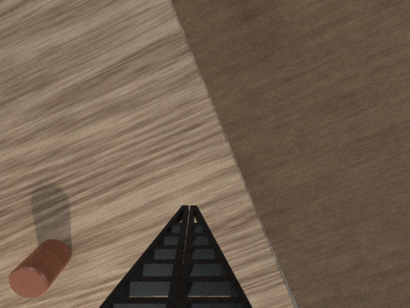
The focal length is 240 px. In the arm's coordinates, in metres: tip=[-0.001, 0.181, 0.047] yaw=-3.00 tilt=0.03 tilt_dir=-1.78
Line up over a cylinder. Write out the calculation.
Cylinder: at (39, 269)
Where the gripper would land: (194, 168)
Error right in the image ≈ -0.131 m
Error up in the image ≈ -0.076 m
Image right, in the arm's axes = (cos(yaw), sin(yaw)) = (cos(-3.00), sin(-3.00)) = (-0.990, -0.141)
Image up, in the arm's axes = (-sin(yaw), cos(yaw)) = (0.141, -0.990)
Move = error right · image right + error up · image up = -0.131 · (-0.990, -0.141) + (-0.076) · (0.141, -0.990) = (0.119, 0.094) m
Goal = tip + move = (-0.001, 0.181) + (0.119, 0.094) = (0.118, 0.275) m
Length of the move = √(0.119² + 0.094²) = 0.152 m
Lined up already (within 0.02 m)? 0.152 ≥ 0.02, so no
